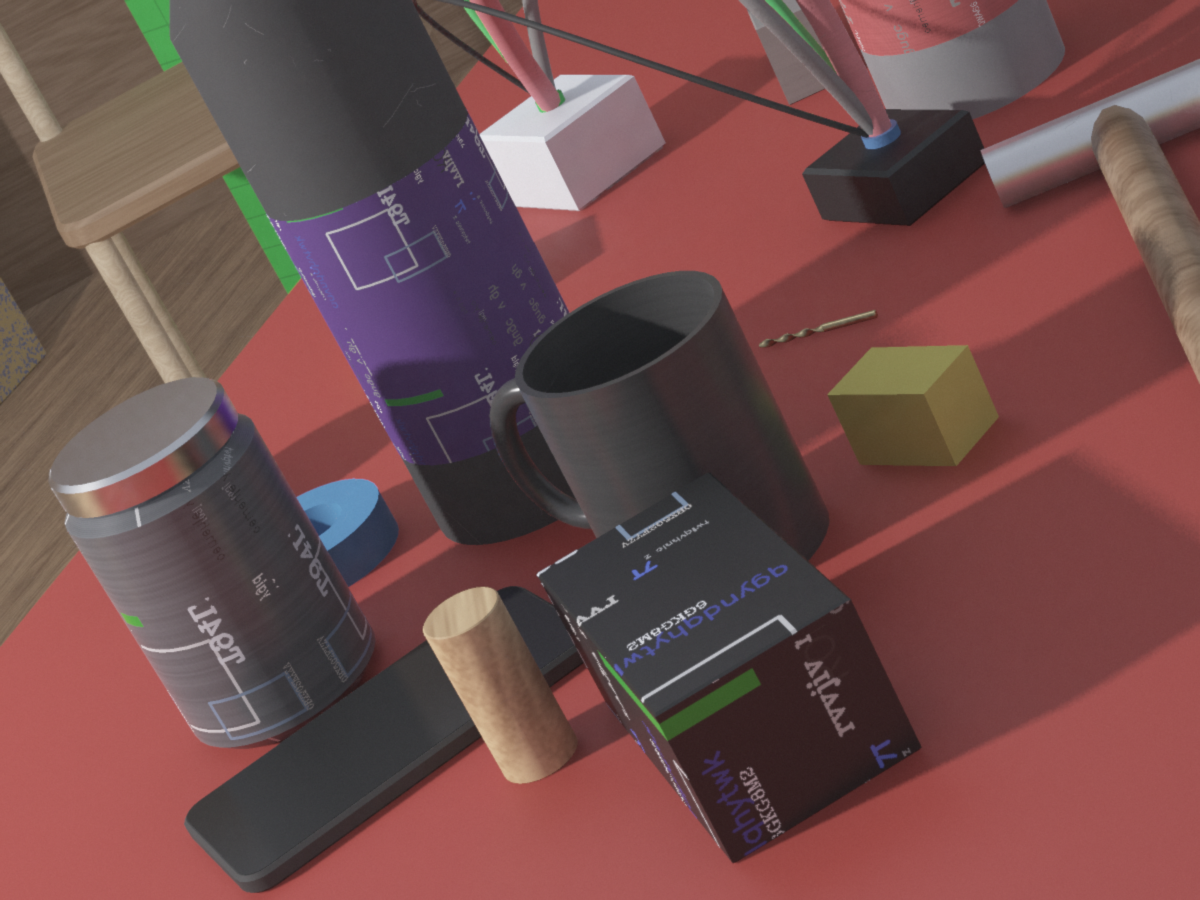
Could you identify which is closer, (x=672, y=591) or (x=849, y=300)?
(x=672, y=591)

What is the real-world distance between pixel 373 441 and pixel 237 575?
0.246m

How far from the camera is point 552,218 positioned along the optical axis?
135.4cm

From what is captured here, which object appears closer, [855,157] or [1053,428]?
[1053,428]

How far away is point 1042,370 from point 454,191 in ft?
0.759

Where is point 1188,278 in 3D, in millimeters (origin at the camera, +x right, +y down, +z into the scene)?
(209, -61, 945)

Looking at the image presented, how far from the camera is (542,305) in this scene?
1044 millimetres

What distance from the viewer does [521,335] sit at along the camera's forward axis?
1035 mm

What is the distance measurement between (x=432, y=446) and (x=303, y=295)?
0.390 meters

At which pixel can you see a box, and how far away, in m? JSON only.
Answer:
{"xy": [730, 664], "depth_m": 0.790}

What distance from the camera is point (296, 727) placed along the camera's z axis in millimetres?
997

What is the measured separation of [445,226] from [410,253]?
0.017 meters

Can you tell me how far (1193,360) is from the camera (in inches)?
35.82

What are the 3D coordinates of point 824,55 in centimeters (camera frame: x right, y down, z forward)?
(9.7, -17.1, 115.2)

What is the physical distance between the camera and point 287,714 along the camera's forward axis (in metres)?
0.993

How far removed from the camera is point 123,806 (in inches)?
39.94

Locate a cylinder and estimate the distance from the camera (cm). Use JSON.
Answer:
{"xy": [500, 685], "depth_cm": 88.3}

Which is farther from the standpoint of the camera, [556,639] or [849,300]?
[849,300]

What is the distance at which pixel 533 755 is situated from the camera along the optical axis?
35.23 inches
